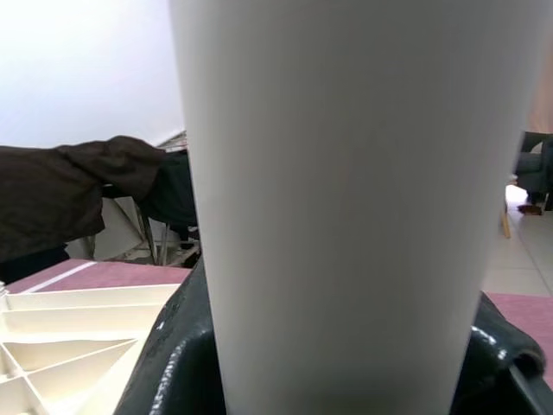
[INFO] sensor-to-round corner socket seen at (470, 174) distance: round corner socket not found
